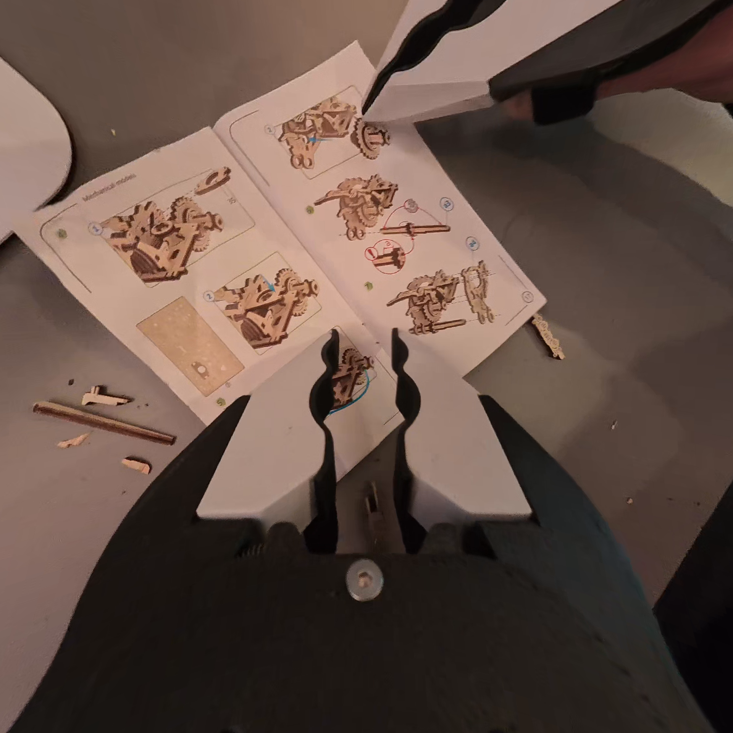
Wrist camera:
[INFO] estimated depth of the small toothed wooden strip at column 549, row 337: 7 inches
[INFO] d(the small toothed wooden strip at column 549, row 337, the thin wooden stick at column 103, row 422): 9 inches
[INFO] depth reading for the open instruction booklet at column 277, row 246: 6 inches
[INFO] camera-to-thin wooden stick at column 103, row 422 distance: 5 inches
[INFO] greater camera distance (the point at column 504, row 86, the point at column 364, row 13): the point at column 364, row 13
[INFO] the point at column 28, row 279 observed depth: 5 inches
